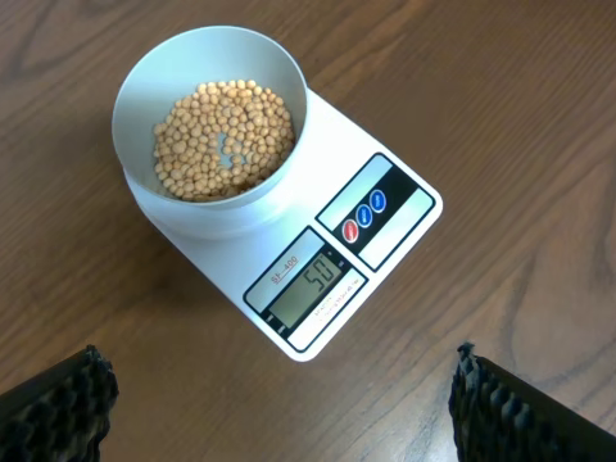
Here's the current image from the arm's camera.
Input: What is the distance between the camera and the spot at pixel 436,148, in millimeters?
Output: It's roughly 322 millimeters from the lens.
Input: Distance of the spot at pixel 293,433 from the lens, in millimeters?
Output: The spot at pixel 293,433 sits about 274 millimeters away.
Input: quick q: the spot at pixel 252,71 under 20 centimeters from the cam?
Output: No.
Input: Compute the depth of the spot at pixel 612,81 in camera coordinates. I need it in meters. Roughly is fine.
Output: Around 0.33 meters.
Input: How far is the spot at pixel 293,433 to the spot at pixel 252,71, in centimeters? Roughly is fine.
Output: They're about 25 centimeters apart.
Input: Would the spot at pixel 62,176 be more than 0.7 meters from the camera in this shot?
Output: No.
